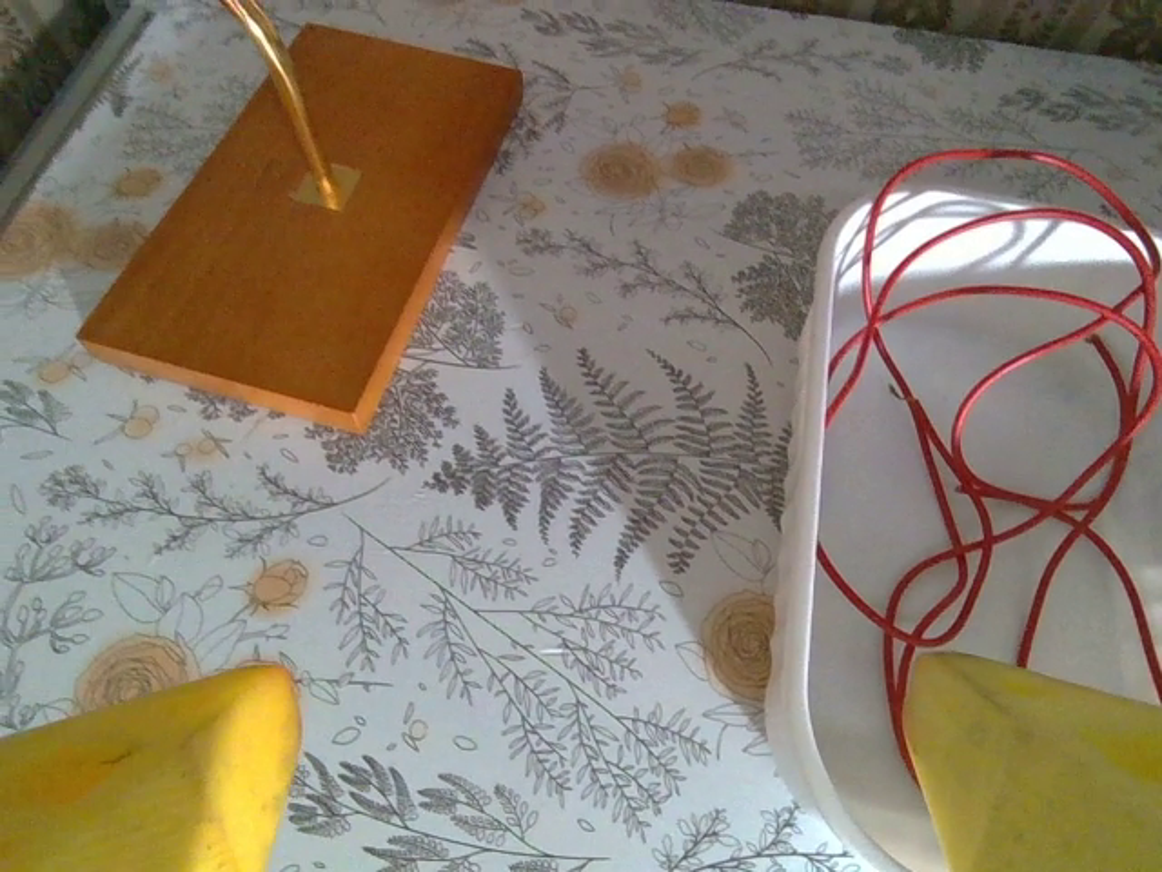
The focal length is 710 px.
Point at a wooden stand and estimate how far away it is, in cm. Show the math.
Pixel: (309, 218)
Endpoints: (199, 167), (439, 271)
Span in pixels = √((439 − 199)² + (271 − 167)²) = 262 px
True span ≈ 12.2 cm
Distance from the camera = focal length × true span / span in pixels = 710 × 12.2 / 262 = 33.1 cm
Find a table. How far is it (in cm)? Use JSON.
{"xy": [545, 545], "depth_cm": 26.7}
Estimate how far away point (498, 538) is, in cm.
26.8
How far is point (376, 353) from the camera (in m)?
0.281
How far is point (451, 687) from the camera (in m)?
0.243
